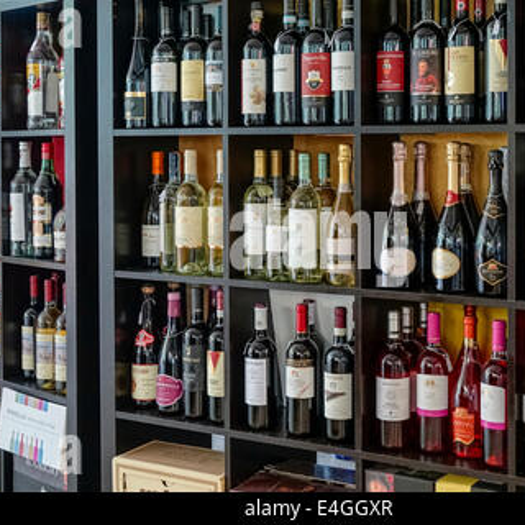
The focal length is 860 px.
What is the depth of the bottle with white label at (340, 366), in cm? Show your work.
Opposite edges: (338, 306), (337, 441)
True span ≈ 33.5 cm
Span in the image = √((338 - 337)² + (441 - 306)²) = 135 px
Depth = focal length × true span / span in the image = 860 × 33.5 / 135 = 213.4 cm
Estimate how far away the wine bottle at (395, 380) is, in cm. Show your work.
Opposite edges: (393, 309), (392, 450)
True span ≈ 34.0 cm
Span in the image = √((393 - 392)² + (450 - 309)²) = 141 px
Depth = focal length × true span / span in the image = 860 × 34.0 / 141 = 207.4 cm
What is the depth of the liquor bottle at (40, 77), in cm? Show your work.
Opposite edges: (42, 10), (42, 129)
True span ≈ 37.2 cm
Span in the image = 129 - 10 = 119 px
Depth = focal length × true span / span in the image = 860 × 37.2 / 119 = 268.8 cm
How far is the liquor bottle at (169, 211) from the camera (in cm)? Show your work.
Opposite edges: (172, 150), (164, 271)
True span ≈ 33.8 cm
Span in the image = √((172 - 164)² + (271 - 150)²) = 121 px
Depth = focal length × true span / span in the image = 860 × 33.8 / 121 = 240.2 cm
